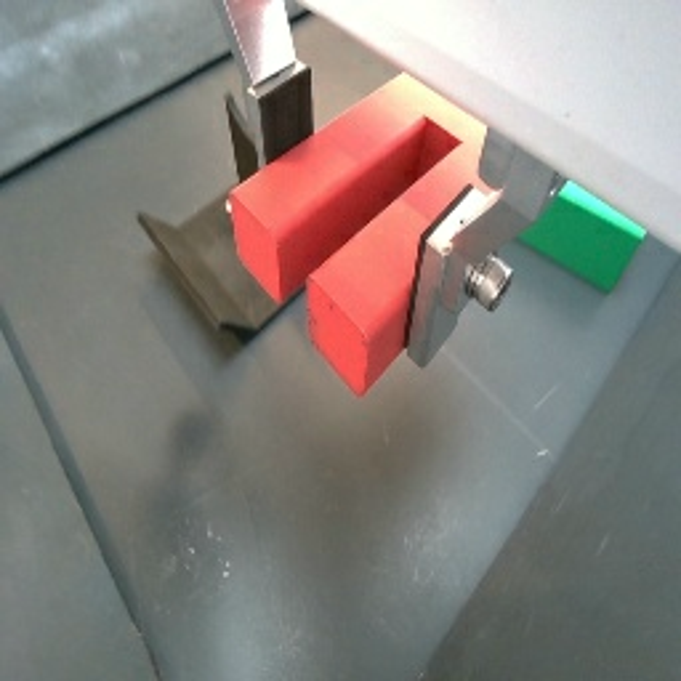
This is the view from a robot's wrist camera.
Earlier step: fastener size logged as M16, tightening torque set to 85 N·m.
Checking: how far is pixel (46, 35) from my camera right now?
Approx. 42.9 centimetres
How far is the block located at (333, 200) from me, looking through this camera?
Approx. 14.1 centimetres
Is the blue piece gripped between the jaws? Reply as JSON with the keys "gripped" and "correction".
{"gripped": false, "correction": "The piece between the jaws is red, not blue."}
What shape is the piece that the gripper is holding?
A blocky U shape
Pixel (70, 541) or pixel (203, 62), farther from camera?
Pixel (203, 62)
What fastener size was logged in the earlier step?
The fastener size logged was M16.
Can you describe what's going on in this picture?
A gripper with two metal fingers is holding a red, slotted block above a grey surface. A dark, angled metal piece sits beneath the block on the left, and part of a green object shows on the right. A pale, out-of-focus part covers the upper right corner.
How far off is the dark fixture located at (214, 259) from whoever took this picture?
Approx. 35.9 centimetres
